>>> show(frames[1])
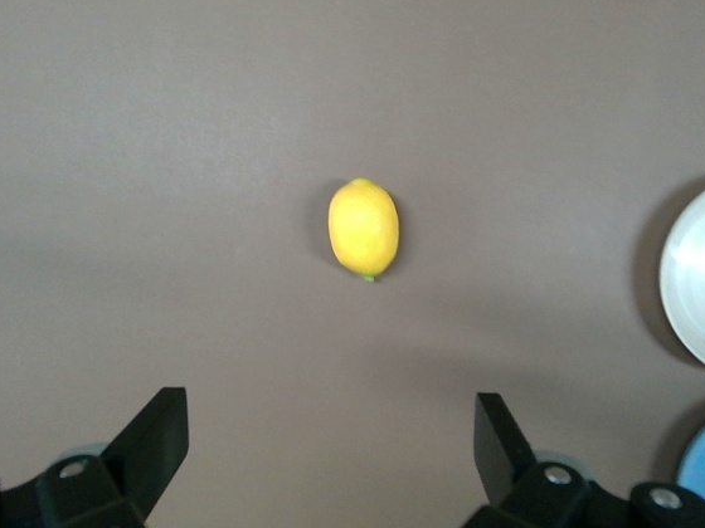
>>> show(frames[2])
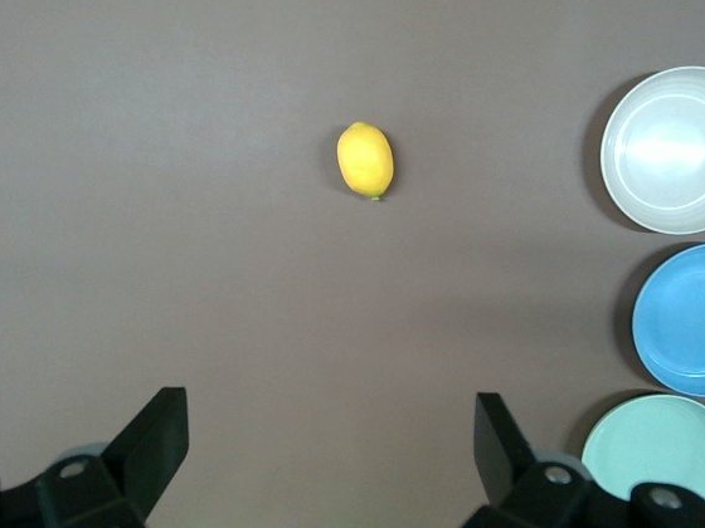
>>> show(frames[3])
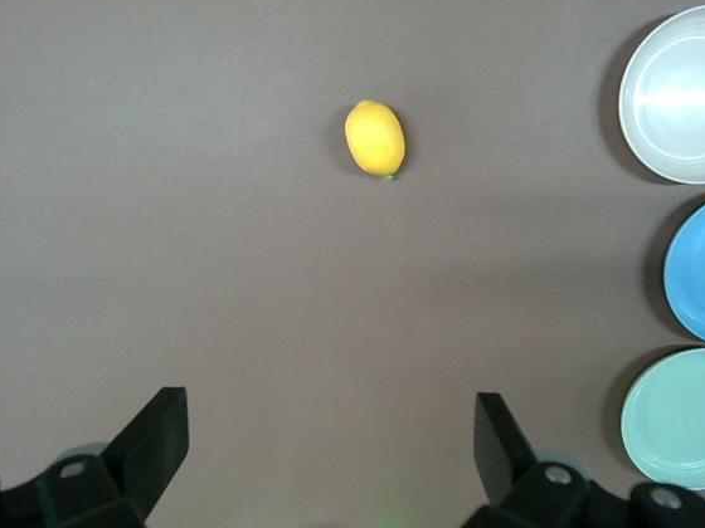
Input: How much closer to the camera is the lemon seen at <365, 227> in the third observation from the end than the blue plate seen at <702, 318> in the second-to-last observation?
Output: 20.5 cm.
